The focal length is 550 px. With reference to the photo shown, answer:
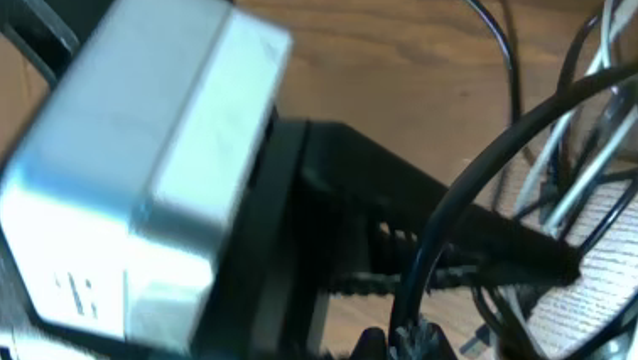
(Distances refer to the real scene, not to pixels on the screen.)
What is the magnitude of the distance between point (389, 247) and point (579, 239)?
0.146 meters

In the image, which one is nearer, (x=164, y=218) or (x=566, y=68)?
(x=164, y=218)

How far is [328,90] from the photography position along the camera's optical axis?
367mm

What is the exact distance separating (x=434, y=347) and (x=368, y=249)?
63mm

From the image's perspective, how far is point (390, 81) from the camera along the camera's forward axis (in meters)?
0.323

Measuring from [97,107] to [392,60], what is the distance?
0.886ft

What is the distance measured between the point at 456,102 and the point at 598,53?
0.082 m

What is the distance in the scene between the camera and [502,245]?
0.134 meters

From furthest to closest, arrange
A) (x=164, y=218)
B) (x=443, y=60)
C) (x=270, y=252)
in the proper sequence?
(x=443, y=60)
(x=270, y=252)
(x=164, y=218)

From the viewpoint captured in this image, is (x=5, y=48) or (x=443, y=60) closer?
(x=443, y=60)

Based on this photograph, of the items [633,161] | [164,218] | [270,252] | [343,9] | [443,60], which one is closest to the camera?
[164,218]

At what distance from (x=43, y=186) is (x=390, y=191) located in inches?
3.47

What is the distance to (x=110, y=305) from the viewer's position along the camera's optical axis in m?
0.076

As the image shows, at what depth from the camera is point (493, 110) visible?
0.273 meters

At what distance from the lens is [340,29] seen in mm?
347

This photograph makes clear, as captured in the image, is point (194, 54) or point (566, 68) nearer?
point (194, 54)

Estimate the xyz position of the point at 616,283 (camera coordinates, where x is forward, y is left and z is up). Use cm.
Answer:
(23.9, -13.9, -4.8)

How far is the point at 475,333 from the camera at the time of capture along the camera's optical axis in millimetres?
305

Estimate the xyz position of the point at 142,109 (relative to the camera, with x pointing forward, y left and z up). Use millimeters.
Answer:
(66, 20, 8)

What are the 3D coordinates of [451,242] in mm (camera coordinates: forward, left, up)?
(134, -33, -16)

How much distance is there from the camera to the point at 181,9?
75mm

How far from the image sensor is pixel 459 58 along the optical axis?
28.3 cm
